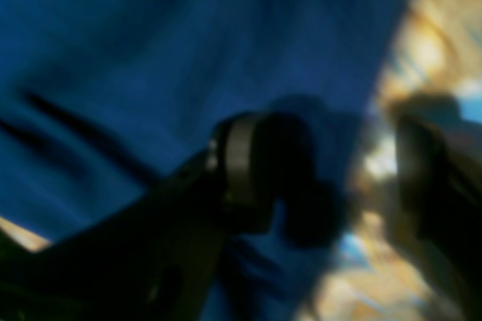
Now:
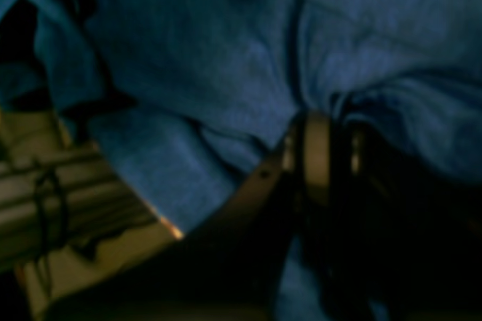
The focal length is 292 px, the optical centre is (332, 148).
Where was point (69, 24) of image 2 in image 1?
out of view
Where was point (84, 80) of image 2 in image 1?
out of view
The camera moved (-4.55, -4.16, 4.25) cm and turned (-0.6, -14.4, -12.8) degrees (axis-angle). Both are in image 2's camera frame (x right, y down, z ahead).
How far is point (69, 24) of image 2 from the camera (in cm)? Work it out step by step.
Match in image 1: out of view, so can't triangulate
Depth by eye ≈ 14.2 cm
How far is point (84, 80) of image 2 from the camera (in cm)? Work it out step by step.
Match in image 1: out of view, so can't triangulate
Depth by eye ≈ 14.4 cm
